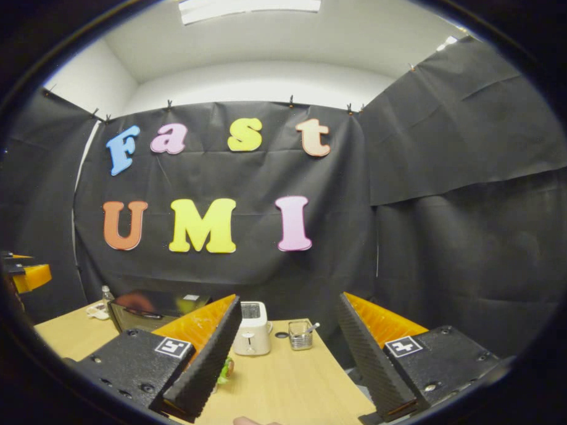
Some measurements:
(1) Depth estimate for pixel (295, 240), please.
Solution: 38.7 inches
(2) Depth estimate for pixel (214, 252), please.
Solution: 37.1 inches
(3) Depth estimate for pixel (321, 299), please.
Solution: 37.7 inches
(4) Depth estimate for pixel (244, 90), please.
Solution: 43.8 inches
